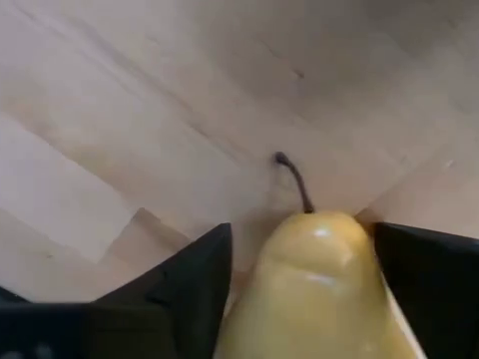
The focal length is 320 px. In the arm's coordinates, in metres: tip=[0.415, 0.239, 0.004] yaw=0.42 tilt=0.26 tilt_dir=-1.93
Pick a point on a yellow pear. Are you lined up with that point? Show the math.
Yellow pear: pixel (317, 289)
Spot straight below the gripper: (310, 235)
Offset right in the picture ≈ 0.004 m
Offset up in the picture ≈ 0.002 m
Picture right, in the arm's axes = (cos(yaw), sin(yaw)) = (cos(0.42), sin(0.42)) = (0.913, 0.408)
Picture up, in the arm's axes = (-sin(yaw), cos(yaw)) = (-0.408, 0.913)
Move = offset right × picture right + offset up × picture up = 0.004 × (0.913, 0.408) + 0.002 × (-0.408, 0.913) = (0.003, 0.003) m
Goal = tip + move = (0.415, 0.239) + (0.003, 0.003) = (0.418, 0.242) m
Length of the move = √(0.003² + 0.003²) = 0.004 m
Lined up (within 0.02 m)? 0.004 < 0.02, so yes
